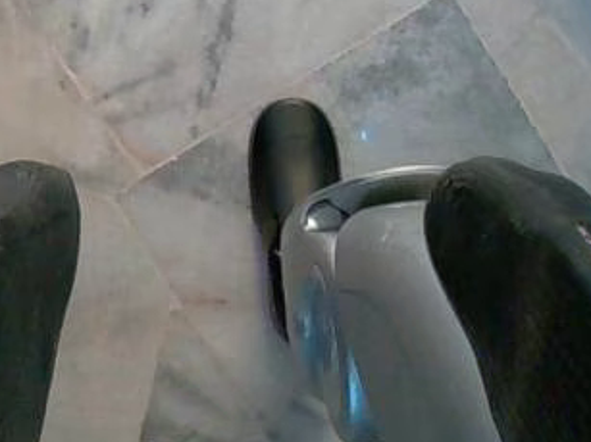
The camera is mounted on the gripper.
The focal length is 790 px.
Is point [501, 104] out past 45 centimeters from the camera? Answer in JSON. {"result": true}
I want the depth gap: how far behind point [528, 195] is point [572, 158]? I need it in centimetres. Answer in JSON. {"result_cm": 56.3}
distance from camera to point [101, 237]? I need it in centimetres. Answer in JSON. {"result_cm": 64.3}
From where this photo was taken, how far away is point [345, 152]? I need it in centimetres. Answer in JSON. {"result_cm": 63.9}
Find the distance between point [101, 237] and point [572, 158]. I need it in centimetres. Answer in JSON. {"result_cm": 38.7}
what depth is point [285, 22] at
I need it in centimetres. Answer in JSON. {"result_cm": 61.6}
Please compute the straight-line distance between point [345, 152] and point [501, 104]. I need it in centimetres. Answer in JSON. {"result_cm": 12.9}
